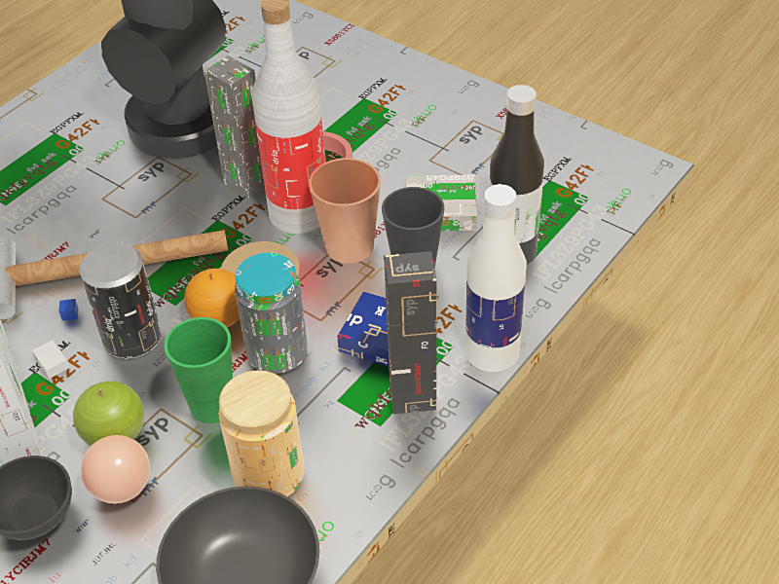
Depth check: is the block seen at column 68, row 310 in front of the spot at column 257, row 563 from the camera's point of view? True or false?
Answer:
False.
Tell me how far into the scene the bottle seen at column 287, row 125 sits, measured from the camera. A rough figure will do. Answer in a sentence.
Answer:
The camera's distance to the bottle seen at column 287, row 125 comes out to 1.3 metres.
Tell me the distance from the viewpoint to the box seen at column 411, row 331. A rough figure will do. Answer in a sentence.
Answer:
The depth at the box seen at column 411, row 331 is 1.1 metres.
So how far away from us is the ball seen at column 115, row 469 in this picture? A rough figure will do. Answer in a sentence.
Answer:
As far as I can tell, the ball seen at column 115, row 469 is 1.1 metres from the camera.
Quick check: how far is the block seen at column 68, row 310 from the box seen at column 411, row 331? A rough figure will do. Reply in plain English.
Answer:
Straight-line distance, the block seen at column 68, row 310 to the box seen at column 411, row 331: 0.4 metres.
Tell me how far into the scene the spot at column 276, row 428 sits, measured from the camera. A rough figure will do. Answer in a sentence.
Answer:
The range from the camera to the spot at column 276, row 428 is 1.1 metres.
